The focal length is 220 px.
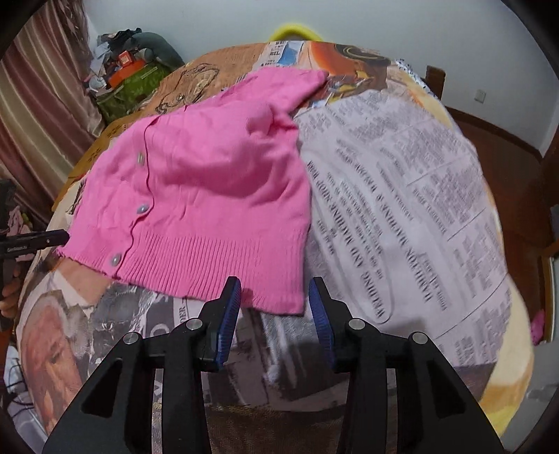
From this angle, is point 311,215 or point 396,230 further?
point 311,215

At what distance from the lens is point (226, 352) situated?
71 mm

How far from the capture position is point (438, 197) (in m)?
0.111

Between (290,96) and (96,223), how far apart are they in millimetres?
259

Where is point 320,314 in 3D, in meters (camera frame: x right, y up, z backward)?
(0.021, -0.037, -0.091)

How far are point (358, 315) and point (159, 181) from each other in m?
0.195

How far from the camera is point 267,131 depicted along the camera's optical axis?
0.177m

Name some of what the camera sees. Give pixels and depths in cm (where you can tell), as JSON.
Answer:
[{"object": "cardigan", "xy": [210, 189], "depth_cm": 16.6}, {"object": "curtain", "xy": [35, 98]}]

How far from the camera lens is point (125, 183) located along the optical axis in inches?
8.22

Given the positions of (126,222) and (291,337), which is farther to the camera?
(126,222)

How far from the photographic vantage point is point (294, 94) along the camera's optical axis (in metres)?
0.206

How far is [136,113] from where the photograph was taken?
665mm

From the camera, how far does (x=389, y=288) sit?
10.5cm

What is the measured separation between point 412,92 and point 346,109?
252 millimetres

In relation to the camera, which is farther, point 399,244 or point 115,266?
point 115,266

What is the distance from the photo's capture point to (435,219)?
4.15 inches

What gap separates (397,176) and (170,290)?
17.7cm

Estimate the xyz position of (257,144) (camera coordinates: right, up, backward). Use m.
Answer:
(-0.012, 0.067, -0.156)
